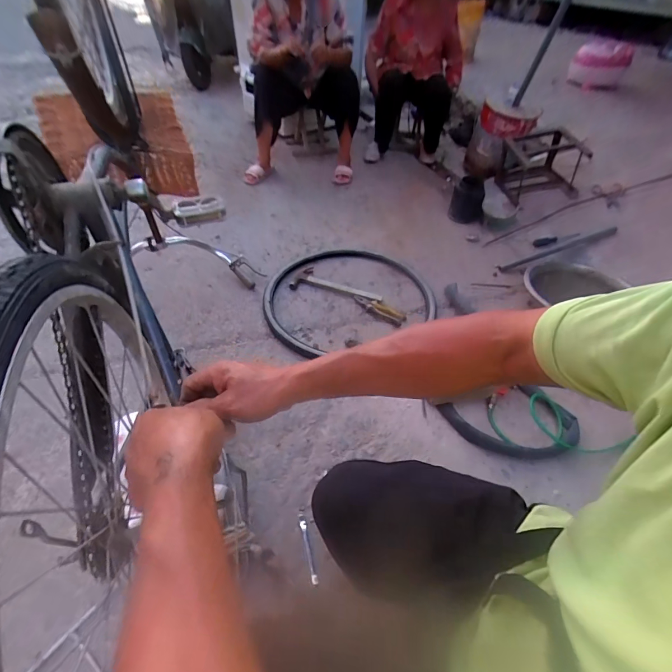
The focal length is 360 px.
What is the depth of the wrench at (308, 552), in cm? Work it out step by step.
Edges: (301, 519), (316, 586)
Physical span across the view: about 13.7 cm
Span in pixels = sqrt((316 - 301)^2 + (586 - 519)^2) = 69 px
Distance from the camera = focal length * physical span / span in pixels = 360 * 13.7 / 69 = 71.5 cm
